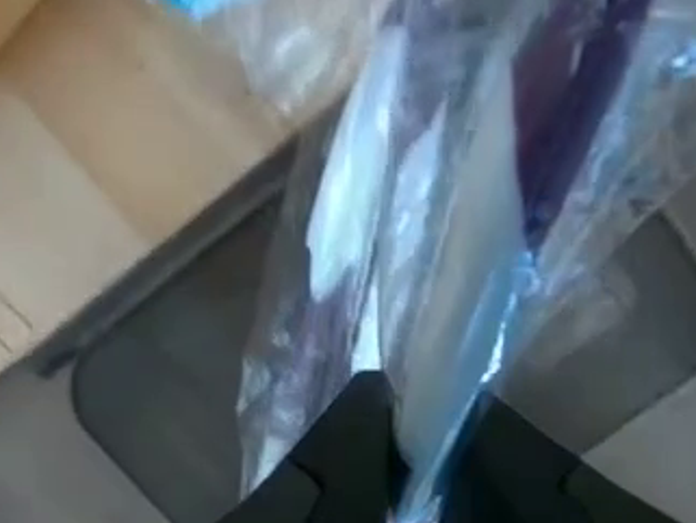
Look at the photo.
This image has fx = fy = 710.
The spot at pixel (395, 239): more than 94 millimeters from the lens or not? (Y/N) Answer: Y.
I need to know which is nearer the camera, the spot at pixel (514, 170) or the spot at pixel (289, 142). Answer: The spot at pixel (514, 170), it seems.
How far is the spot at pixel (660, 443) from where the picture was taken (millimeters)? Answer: Somewhere near 213 millimeters.
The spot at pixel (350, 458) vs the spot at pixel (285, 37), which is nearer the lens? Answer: Closer: the spot at pixel (350, 458)
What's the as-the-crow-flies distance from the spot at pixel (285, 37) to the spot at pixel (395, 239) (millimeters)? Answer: Estimated: 91 millimeters.
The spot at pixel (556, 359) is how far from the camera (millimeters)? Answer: It's 208 millimeters away.
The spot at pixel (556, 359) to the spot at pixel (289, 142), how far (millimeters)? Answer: Just about 101 millimeters.
